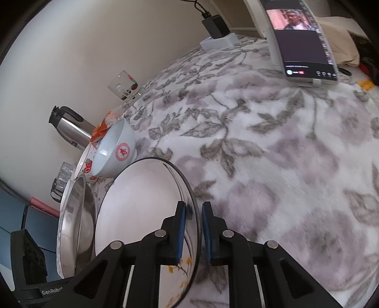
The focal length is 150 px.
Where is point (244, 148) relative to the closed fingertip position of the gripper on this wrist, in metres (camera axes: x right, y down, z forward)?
(0.048, -0.054, 0.000)

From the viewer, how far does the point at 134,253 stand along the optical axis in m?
0.064

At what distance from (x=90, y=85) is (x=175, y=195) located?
64.6 centimetres

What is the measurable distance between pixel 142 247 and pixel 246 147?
0.117 m

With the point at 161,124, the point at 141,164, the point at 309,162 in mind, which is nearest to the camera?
the point at 309,162

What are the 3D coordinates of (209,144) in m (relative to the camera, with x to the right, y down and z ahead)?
(0.019, -0.025, 0.156)

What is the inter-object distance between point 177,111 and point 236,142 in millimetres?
133

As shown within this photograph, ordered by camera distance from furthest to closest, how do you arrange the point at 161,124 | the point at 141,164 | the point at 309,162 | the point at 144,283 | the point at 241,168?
the point at 161,124 > the point at 141,164 > the point at 241,168 > the point at 309,162 > the point at 144,283

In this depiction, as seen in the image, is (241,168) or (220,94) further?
(220,94)

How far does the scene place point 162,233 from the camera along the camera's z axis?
0.076 meters

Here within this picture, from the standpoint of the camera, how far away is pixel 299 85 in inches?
4.51

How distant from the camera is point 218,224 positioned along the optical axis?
8.6cm

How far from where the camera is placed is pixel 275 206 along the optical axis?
9.3 cm

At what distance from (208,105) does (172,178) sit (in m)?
0.114

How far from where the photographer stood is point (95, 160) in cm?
24.3

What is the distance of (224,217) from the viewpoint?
0.114 meters

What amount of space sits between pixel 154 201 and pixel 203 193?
2.43 inches

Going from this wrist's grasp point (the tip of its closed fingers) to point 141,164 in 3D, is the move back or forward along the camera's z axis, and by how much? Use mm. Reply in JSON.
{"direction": "forward", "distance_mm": 44}

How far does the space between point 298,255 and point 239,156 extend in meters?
0.099

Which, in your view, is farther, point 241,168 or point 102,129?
point 102,129

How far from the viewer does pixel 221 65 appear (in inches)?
8.99

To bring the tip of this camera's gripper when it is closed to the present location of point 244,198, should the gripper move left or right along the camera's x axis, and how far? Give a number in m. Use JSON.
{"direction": "right", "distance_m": 0.041}

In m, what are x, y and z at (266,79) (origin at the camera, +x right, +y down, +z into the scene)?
(0.099, -0.117, 0.149)

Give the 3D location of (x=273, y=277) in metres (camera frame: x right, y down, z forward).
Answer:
(0.035, 0.048, 0.042)

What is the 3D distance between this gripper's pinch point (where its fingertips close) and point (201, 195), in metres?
0.014

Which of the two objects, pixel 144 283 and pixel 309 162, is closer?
pixel 144 283

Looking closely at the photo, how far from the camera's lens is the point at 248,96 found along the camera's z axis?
155 millimetres
